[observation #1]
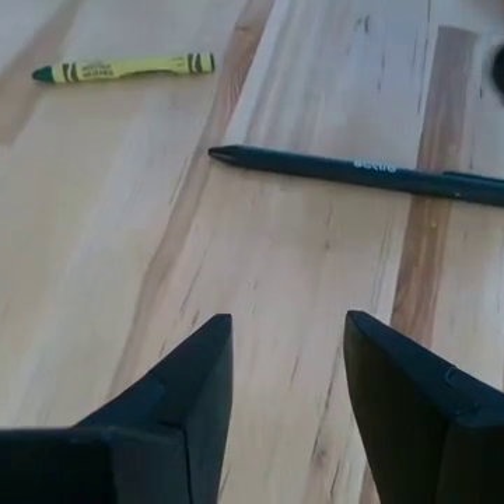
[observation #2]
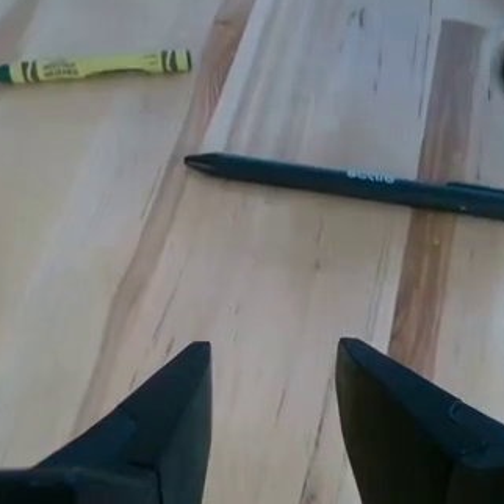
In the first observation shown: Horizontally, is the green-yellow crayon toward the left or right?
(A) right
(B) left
(B) left
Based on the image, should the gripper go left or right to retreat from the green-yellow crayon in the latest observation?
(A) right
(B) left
(A) right
